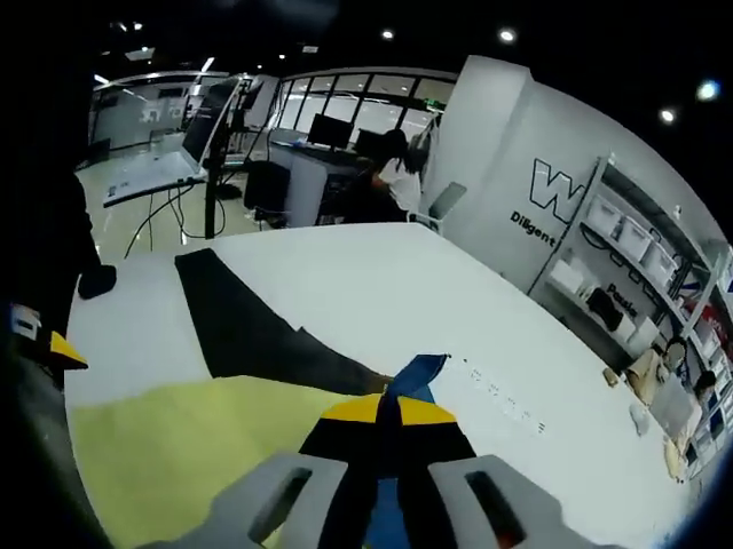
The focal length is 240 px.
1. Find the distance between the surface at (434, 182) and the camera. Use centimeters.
227.5 centimeters or so.
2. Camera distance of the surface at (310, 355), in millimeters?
The camera is 291 millimeters from the surface at (310, 355).
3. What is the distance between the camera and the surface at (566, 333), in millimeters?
The camera is 672 millimeters from the surface at (566, 333).
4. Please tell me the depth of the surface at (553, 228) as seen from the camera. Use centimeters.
About 188.6 centimeters from the camera.
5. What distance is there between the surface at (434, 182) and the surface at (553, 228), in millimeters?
It comes to 1306 millimeters.
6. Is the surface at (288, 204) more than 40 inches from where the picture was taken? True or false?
True
